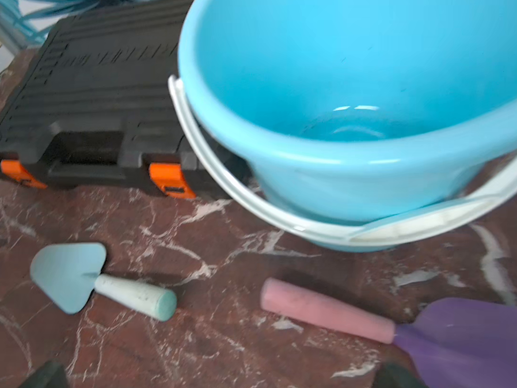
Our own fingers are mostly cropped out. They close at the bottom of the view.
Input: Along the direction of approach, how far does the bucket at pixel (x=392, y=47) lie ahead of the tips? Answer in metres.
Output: 0.253 metres.
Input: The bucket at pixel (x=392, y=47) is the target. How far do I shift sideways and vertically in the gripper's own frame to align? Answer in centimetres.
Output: 15.5 centimetres right and 7.0 centimetres up.
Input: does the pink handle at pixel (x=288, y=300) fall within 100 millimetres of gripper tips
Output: Nope.
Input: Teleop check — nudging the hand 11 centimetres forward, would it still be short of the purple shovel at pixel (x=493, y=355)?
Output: Nope.
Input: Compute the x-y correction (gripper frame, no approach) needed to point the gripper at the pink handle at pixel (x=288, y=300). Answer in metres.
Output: 0.055 metres right and 0.101 metres down.
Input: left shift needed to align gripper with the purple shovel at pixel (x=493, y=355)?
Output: Nope.
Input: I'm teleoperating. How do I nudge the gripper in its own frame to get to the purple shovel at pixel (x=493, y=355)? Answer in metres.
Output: 0.191 metres right, 0.106 metres down and 0.091 metres forward.
